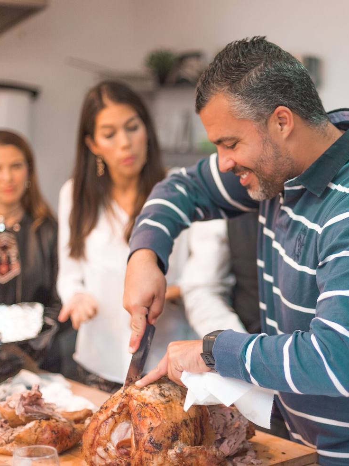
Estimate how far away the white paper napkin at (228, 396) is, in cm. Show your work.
Endpoints: (181, 380), (273, 400)
Physical size ≈ 17.3 cm
Apparent size = sqrt((273 - 181)^2 + (400 - 380)^2) = 94 px
Focal length ≈ 670 px
Distance from the camera = focal length * physical size / apparent size = 670 * 17.3 / 94 = 123.3 cm
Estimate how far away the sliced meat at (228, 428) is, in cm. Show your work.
Endpoints: (229, 407), (229, 457)
Physical size ≈ 9.9 cm
Apparent size = 457 - 407 = 50 px
Distance from the camera = focal length * physical size / apparent size = 670 * 9.9 / 50 = 132.7 cm
